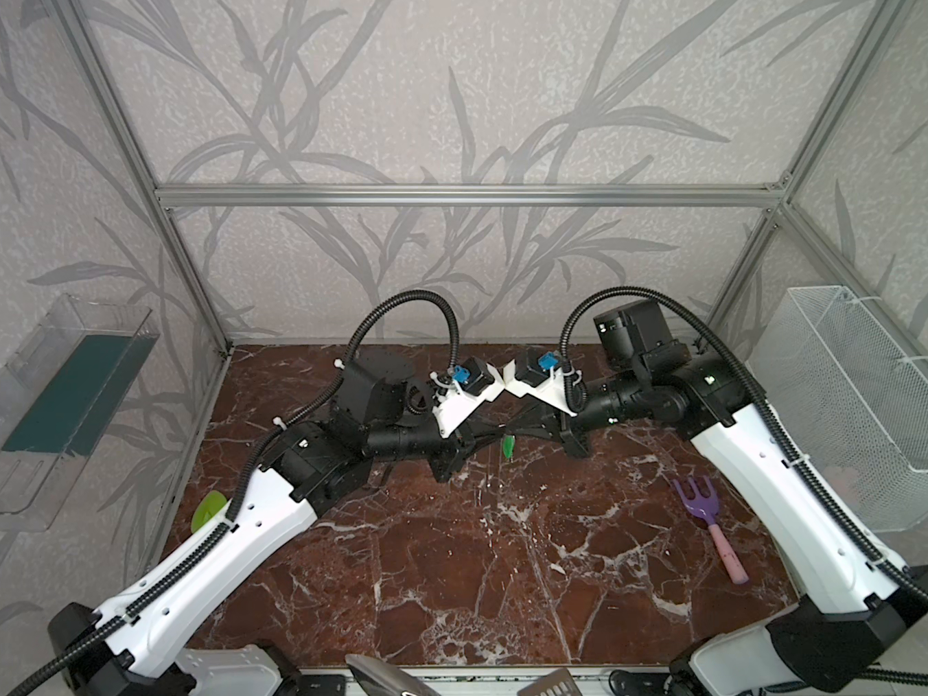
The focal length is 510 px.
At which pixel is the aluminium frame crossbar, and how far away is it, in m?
(171, 195), 0.950 m
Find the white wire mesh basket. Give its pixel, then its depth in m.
(891, 454), 0.623 m
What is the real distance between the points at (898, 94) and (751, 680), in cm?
85.8
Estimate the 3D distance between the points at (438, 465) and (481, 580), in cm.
38.5
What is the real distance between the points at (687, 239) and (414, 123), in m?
0.619
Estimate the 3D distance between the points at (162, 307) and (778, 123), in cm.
120.9
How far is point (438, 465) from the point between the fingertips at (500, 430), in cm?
10.5
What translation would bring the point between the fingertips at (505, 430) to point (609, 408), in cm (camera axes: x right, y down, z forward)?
10.5, -3.3, -9.0
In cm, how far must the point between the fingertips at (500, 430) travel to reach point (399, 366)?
19.4
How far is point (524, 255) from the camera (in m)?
1.104
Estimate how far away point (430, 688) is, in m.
0.778
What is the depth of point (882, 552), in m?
0.409
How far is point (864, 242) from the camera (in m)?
0.820
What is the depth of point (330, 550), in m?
0.911
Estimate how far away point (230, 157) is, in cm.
92.3
